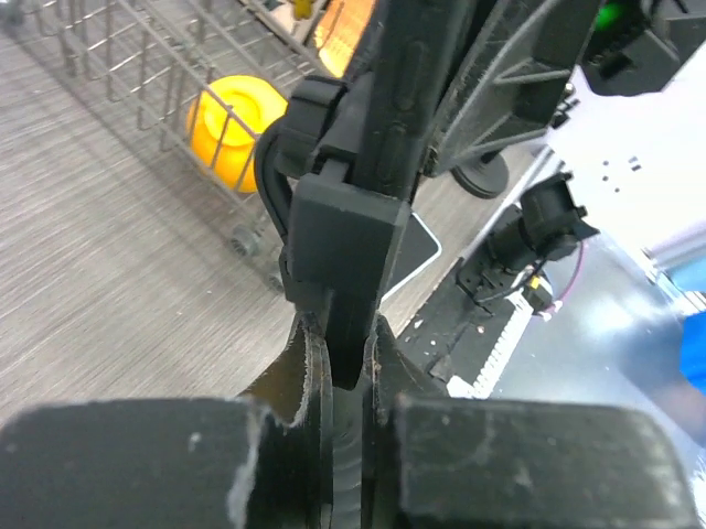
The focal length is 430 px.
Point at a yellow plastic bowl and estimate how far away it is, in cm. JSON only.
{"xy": [256, 101], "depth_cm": 37.6}
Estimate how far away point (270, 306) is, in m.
0.440
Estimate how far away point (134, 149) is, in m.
0.443
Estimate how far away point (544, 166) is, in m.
0.770
